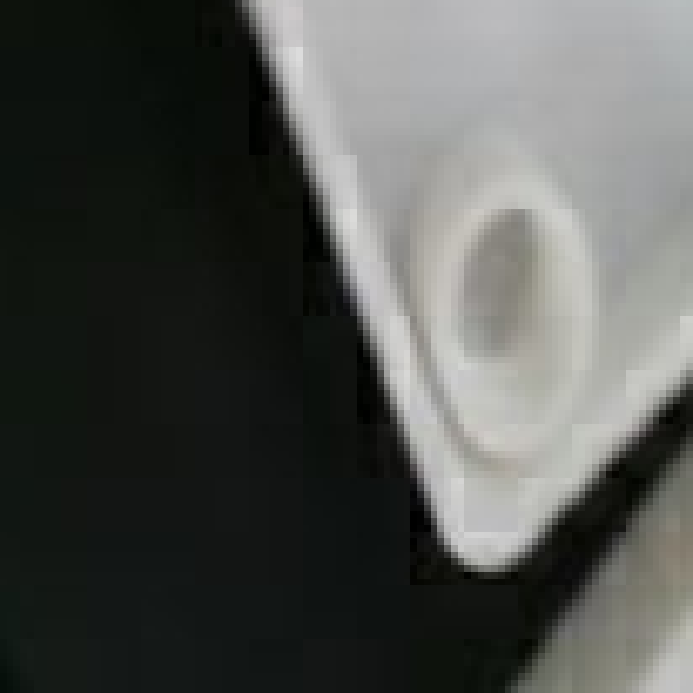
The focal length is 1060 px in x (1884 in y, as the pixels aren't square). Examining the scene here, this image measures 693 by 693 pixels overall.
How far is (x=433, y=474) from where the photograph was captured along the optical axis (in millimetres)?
217

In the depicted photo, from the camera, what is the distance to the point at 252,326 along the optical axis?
231mm

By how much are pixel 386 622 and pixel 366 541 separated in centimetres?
1.3

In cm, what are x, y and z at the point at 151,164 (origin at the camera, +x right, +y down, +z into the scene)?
(-4.0, -2.1, 22.2)

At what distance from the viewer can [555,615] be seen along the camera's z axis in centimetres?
25.0

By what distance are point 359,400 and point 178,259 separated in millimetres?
43

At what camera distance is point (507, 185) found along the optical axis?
0.22m

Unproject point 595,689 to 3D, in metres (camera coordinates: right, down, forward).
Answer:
(0.055, 0.043, 0.233)

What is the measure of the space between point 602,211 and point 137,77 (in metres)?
0.10

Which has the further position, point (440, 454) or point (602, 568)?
point (602, 568)

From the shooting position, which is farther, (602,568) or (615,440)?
(602,568)

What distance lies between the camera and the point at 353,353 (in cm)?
23.5

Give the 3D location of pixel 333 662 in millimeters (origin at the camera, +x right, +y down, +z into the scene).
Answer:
(-3, 41, 247)

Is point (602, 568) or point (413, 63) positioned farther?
point (602, 568)

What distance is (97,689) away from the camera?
0.790ft

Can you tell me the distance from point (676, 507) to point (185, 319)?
11.2 cm

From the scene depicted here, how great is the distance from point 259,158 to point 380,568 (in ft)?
0.20

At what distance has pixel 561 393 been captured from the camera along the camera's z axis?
0.22 metres

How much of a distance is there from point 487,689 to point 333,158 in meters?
0.09

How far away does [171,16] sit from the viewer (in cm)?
21.8

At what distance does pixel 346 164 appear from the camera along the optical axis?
0.683 ft
